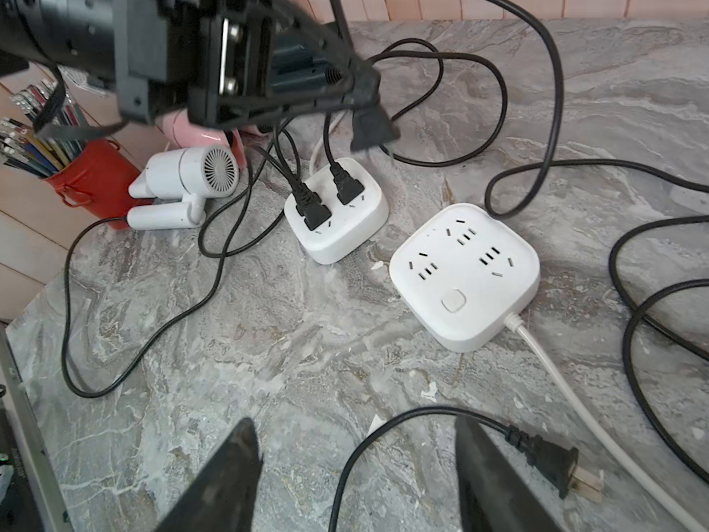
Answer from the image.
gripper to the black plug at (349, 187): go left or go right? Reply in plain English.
Aligning the TCP with the black plug at (349, 187) requires a shift to the left.

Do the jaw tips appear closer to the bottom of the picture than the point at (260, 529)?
No.

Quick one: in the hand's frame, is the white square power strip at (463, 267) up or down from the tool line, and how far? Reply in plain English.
The TCP, moving up or down in gripper coordinates to center on the white square power strip at (463, 267), needs to go 6.3 centimeters down.

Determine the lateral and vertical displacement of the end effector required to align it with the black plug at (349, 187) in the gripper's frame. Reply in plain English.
The alignment correction needed for the black plug at (349, 187) in the gripper frame is 1.3 centimeters left and 3.6 centimeters down.

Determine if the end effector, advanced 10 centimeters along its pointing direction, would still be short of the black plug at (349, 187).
Yes

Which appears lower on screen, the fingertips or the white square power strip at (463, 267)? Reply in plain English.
The fingertips are lower in the photo.

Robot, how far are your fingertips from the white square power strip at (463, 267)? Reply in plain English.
Distance from the fingertips to the white square power strip at (463, 267): 21.0 centimeters.

